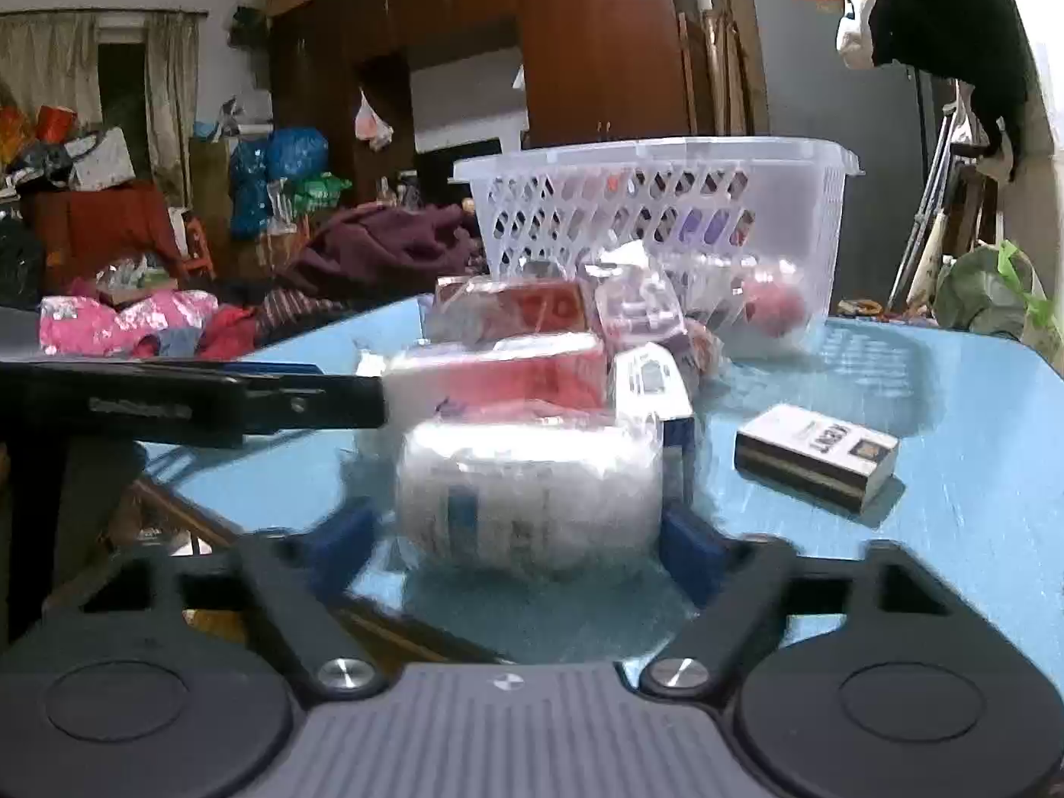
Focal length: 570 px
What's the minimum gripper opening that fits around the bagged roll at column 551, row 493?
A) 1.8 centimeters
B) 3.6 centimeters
B

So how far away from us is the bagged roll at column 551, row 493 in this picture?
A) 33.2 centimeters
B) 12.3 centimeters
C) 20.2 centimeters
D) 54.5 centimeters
B

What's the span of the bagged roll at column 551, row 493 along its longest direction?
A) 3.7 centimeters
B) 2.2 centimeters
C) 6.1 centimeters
C

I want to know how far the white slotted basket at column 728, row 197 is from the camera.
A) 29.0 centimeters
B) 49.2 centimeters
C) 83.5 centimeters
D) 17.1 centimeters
A

